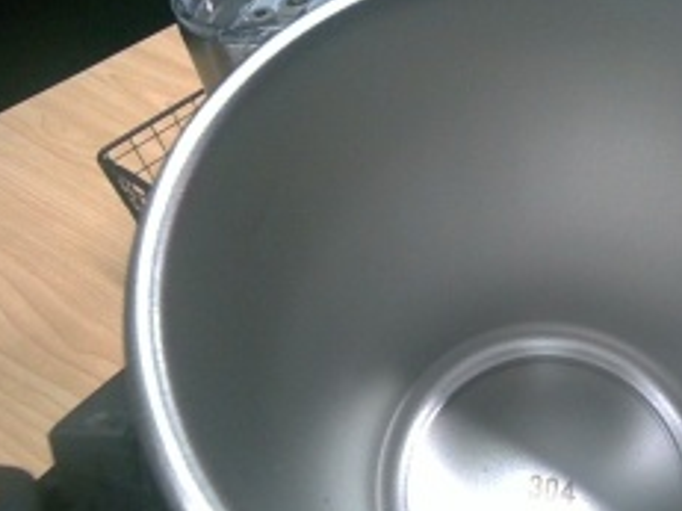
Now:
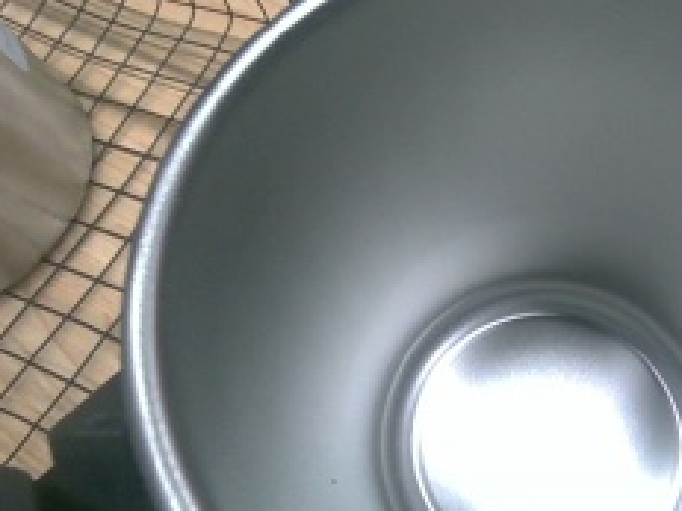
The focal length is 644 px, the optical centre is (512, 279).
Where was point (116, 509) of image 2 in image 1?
on the gripper
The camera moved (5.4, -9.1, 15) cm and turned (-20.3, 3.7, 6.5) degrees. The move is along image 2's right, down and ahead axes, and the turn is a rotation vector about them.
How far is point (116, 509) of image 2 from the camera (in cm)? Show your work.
Match in image 1: it moves with the camera, so can't triangulate
Depth ~ 6.4 cm
